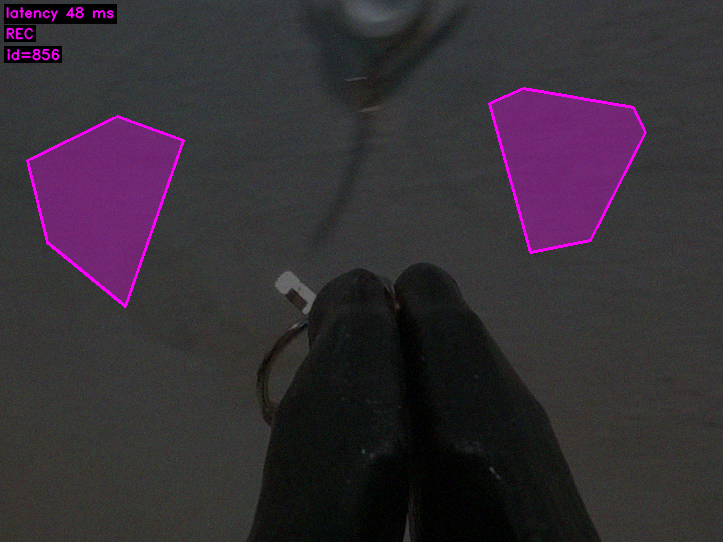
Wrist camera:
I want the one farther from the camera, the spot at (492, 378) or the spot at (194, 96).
The spot at (194, 96)
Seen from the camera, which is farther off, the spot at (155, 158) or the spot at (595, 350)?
The spot at (155, 158)
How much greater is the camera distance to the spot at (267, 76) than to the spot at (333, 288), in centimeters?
Roughly 9.5 centimeters
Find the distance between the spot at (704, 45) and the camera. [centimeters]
Roughly 13.6 centimeters
